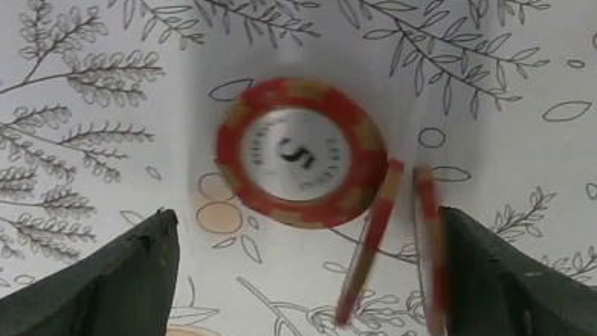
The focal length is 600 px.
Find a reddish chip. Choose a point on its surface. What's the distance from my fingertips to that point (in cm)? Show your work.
Where the fingertips would meet: at (304, 229), depth ≈ 14.9 cm
Reddish chip: at (301, 156), depth ≈ 14.6 cm
Forward = object depth - fingertip depth = 14.6 - 14.9 = -0.3 cm
Right of the fingertips ≈ -0.1 cm
Down from the fingertips ≈ -1.8 cm
Total distance = √(forward² + right² + down²) = √((-0.3)² + (-0.1)² + (-1.8)²) = 1.8 cm
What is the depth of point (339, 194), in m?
0.15
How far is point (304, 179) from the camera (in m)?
0.15
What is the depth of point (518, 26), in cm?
13.2
